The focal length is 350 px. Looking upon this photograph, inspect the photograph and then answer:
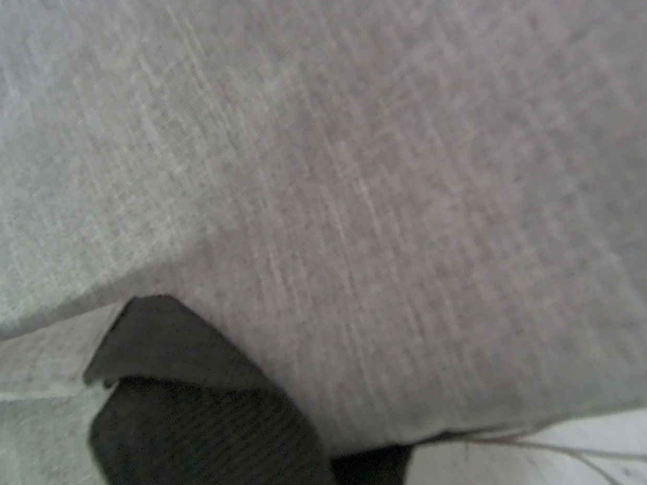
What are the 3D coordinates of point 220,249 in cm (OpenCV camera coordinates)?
(-2.6, 0.2, 8.7)

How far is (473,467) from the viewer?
8.7 centimetres

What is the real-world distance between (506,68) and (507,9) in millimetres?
11

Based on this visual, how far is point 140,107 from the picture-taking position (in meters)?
0.09

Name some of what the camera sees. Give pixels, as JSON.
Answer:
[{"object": "black handle strap", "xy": [215, 442]}]

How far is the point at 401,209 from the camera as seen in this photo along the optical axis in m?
0.08

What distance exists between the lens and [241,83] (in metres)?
0.09

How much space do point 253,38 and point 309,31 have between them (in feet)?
0.05

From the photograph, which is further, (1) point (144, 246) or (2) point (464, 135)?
(1) point (144, 246)

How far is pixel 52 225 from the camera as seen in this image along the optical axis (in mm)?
104

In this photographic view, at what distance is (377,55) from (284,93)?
0.88 inches

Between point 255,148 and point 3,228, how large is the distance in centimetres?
10.0

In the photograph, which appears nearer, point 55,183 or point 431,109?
point 431,109

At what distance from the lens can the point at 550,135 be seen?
0.227 ft

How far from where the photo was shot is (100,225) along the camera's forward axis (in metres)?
0.10

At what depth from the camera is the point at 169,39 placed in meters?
0.09

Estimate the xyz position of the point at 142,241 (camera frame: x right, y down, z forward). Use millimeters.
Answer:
(-50, 0, 93)

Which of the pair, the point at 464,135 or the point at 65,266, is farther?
the point at 65,266
